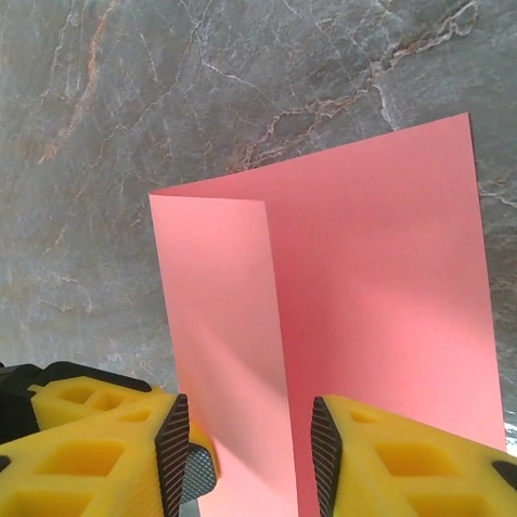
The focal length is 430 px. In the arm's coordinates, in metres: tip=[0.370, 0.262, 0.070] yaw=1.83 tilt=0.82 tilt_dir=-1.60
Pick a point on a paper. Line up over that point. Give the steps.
Paper: pixel (323, 272)
Spot straight below the gripper: (365, 345)
Error right in the picture: about -0.015 m
Error up in the picture: about 0.020 m
Picture right, in the arm's axes = (cos(yaw), sin(yaw)) = (cos(1.83), sin(1.83)) = (-0.256, 0.967)
Picture up, in the arm's axes = (-sin(yaw), cos(yaw)) = (-0.967, -0.256)
Move = error right * picture right + error up * picture up = -0.015 * (-0.256, 0.967) + 0.020 * (-0.967, -0.256) = (-0.015, -0.020) m
New position = tip + move = (0.370, 0.262) + (-0.015, -0.020) = (0.355, 0.242) m
Length of the move = sqrt((-0.015)^2 + (-0.020)^2) = 0.025 m
Already lined up (within 0.02 m)? 0.025 >= 0.02, so no
